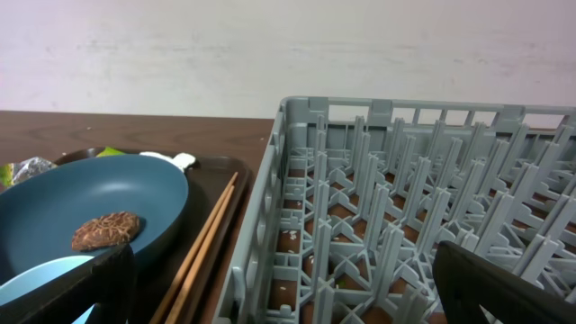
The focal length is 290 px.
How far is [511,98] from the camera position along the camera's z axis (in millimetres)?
568

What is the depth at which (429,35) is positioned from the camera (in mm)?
522

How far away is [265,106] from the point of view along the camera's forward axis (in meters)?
0.61

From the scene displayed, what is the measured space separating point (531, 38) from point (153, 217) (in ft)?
2.23

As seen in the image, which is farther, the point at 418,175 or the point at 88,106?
the point at 88,106

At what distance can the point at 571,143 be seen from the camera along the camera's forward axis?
1.351 feet

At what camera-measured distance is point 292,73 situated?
1.882 ft

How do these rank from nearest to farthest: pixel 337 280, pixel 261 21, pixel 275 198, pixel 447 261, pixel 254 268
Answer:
pixel 447 261
pixel 254 268
pixel 337 280
pixel 275 198
pixel 261 21

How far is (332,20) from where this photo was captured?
1.713ft

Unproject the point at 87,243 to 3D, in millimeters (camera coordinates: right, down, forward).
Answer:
(-197, 83, 289)

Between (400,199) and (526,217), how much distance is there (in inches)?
5.38

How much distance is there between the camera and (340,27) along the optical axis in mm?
527

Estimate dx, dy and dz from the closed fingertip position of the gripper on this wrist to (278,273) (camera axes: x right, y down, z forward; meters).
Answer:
(-0.006, 0.072, 0.180)

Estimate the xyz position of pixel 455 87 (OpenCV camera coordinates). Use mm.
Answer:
(333, -141, 565)

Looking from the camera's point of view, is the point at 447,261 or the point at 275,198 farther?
the point at 275,198

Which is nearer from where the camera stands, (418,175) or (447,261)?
(447,261)

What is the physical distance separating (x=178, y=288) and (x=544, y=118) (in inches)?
28.62

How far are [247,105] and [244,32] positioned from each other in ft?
0.47

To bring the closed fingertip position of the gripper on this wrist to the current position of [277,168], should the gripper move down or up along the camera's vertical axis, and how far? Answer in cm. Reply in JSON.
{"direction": "up", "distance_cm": 2.5}

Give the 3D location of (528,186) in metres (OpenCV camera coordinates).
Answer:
(0.252, 0.027, 0.299)

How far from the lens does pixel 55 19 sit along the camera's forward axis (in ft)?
1.82

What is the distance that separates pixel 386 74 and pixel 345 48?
96 mm

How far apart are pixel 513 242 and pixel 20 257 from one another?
0.51 m

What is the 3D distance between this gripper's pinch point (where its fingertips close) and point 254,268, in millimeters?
124

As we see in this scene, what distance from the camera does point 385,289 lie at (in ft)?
0.80

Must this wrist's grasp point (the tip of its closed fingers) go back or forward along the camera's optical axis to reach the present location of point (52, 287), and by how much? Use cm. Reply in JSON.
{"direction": "back", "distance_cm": 3.0}

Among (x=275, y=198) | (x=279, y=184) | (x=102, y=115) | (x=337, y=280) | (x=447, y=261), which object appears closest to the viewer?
(x=447, y=261)
